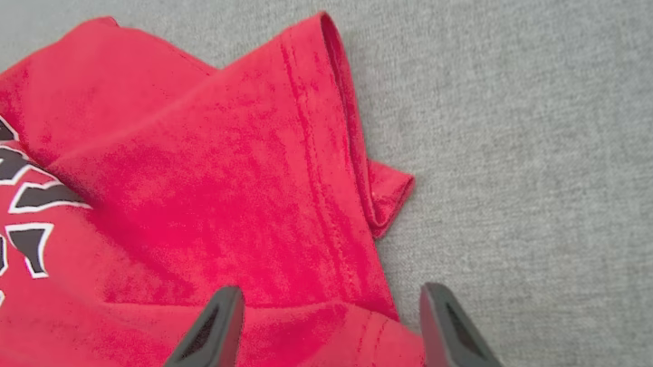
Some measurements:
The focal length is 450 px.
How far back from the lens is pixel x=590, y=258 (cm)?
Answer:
roughly 12.3 centimetres
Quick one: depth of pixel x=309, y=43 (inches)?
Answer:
roughly 6.4 inches
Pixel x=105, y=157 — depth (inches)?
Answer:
roughly 8.0 inches
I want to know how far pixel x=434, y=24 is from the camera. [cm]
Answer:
roughly 17.3 centimetres
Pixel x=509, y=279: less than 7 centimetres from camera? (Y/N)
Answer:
N
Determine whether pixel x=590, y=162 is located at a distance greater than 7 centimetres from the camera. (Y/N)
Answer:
Y
